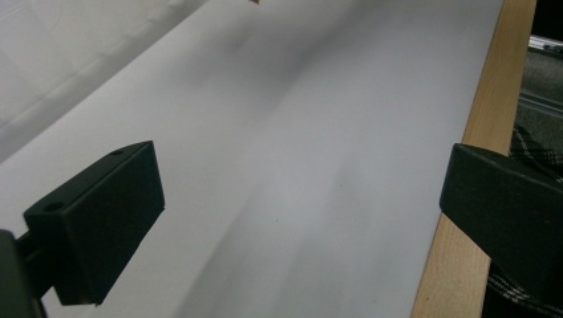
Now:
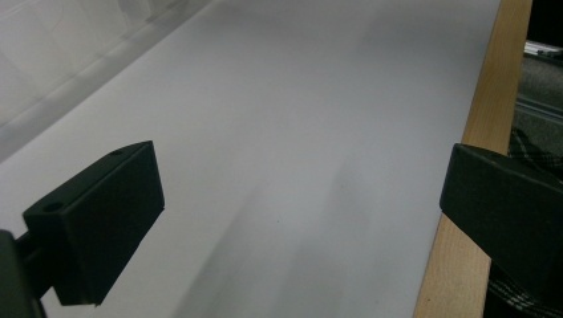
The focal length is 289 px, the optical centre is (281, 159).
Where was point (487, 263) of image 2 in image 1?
[487, 262]
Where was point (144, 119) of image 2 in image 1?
[144, 118]
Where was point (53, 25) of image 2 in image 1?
[53, 24]
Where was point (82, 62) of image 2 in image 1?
[83, 61]
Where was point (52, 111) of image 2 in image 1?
[53, 111]
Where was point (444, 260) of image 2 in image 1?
[443, 259]
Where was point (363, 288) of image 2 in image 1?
[362, 287]
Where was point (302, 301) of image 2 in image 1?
[301, 300]
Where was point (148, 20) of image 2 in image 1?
[148, 18]
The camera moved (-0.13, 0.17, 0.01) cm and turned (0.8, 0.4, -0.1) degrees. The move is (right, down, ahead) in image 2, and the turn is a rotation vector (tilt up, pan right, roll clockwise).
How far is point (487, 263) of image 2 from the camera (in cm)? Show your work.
Same point in image 1: (487, 262)
Lens distortion: small
Without the rotation = (487, 262) rotated by (-0.8, -0.4, 0.1) degrees = (485, 266)
Shift in y = 266 − 263 = 3 px, too small to triangulate
Depth by eye ≈ 13.1 cm
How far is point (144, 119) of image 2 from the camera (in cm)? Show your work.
Same point in image 1: (144, 118)
Lens distortion: small
Without the rotation = (144, 118) rotated by (-0.8, -0.4, 0.1) degrees = (142, 122)
Shift in y = 122 − 119 = 3 px, too small to triangulate
Depth by eye ≈ 17.5 cm
